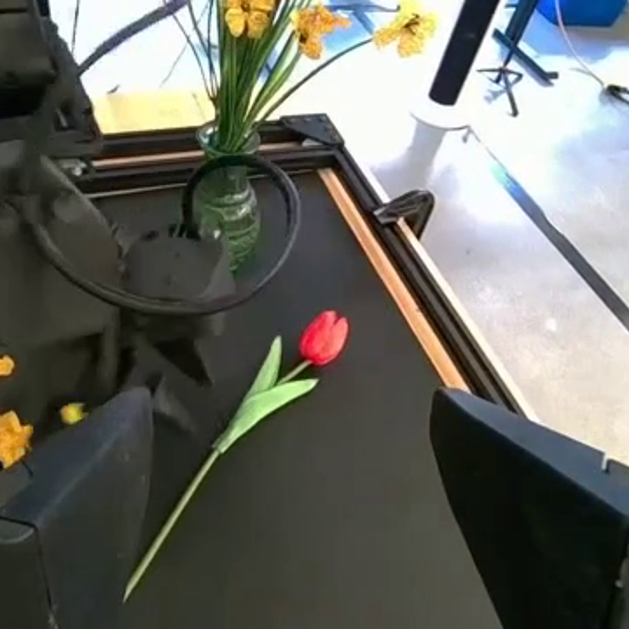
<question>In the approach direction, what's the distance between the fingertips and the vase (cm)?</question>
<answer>38.5 centimeters</answer>
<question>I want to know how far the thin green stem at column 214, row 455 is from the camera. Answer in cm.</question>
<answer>41.3 centimeters</answer>
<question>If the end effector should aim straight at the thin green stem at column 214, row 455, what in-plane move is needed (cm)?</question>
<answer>left by 4.0 centimeters, down by 18.6 centimeters</answer>
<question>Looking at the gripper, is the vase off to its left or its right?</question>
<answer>left</answer>
